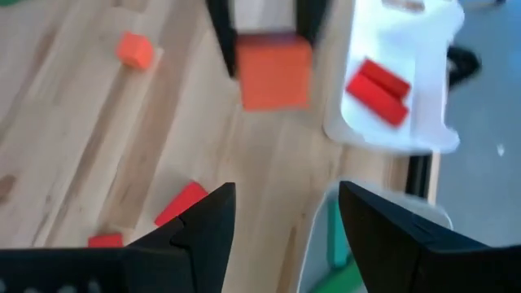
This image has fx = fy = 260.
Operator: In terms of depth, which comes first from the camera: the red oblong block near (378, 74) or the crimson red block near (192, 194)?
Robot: the crimson red block
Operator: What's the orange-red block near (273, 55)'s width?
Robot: approximately 0.036 meters
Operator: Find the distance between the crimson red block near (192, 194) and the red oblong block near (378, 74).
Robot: approximately 0.297 meters
